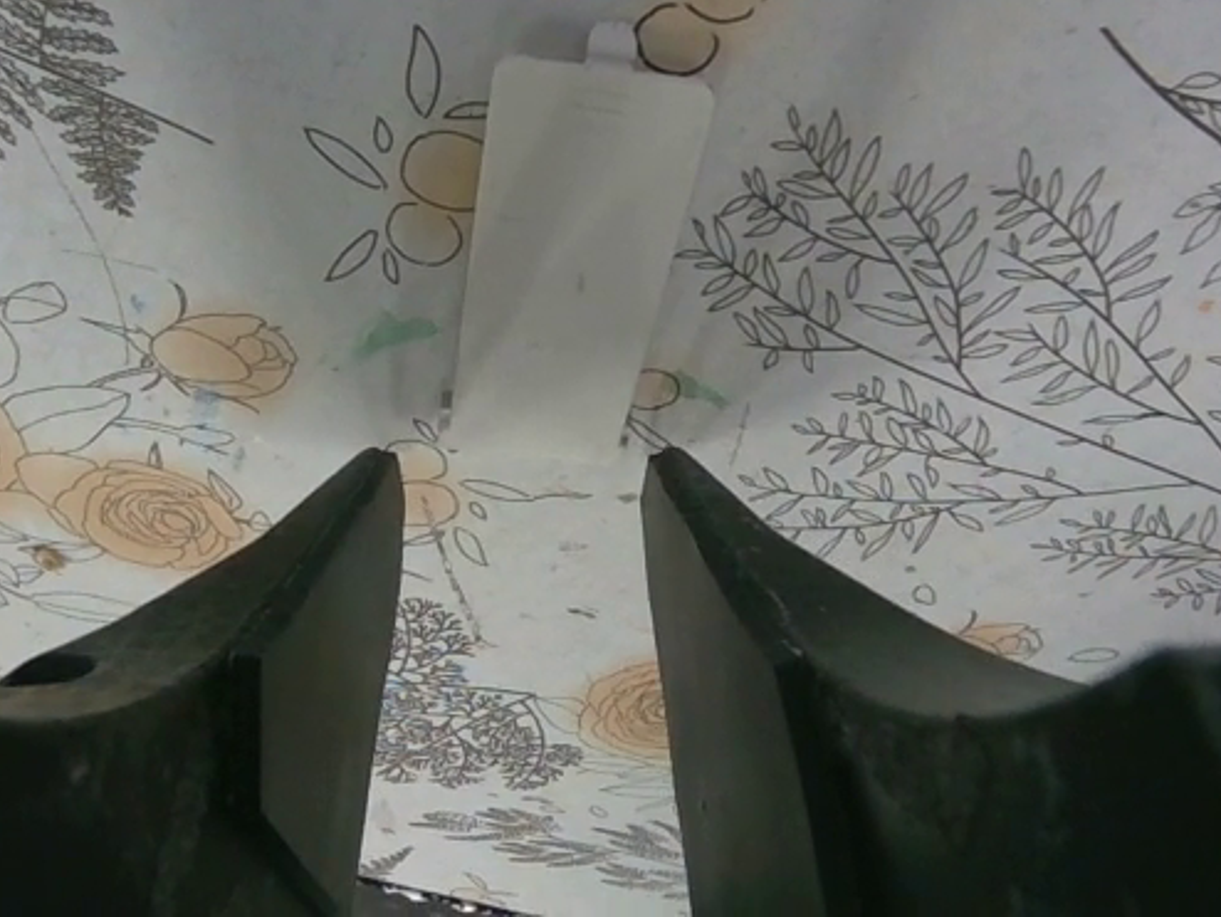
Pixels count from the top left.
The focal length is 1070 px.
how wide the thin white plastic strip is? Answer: Something like 2.4 cm.
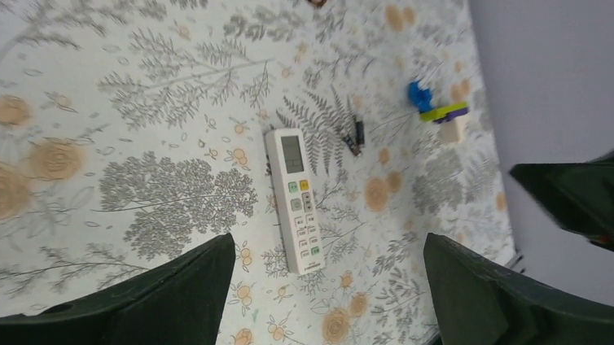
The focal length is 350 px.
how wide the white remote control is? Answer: Something like 3.8 cm.
